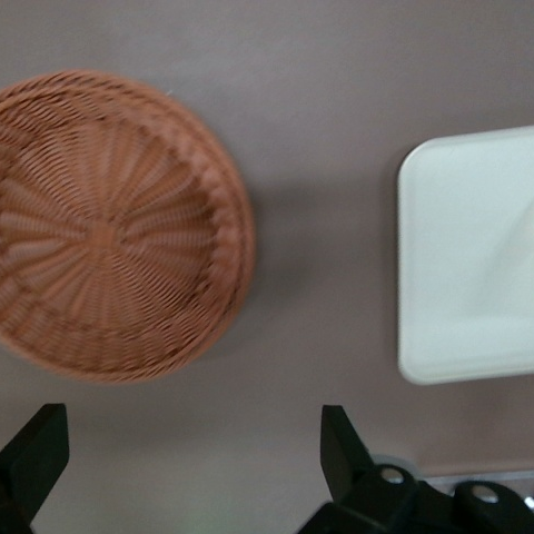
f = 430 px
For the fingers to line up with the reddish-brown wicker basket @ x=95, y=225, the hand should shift 5 inches left.
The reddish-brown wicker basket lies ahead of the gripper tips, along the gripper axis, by 11 inches.
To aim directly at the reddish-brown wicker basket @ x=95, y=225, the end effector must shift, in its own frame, up.
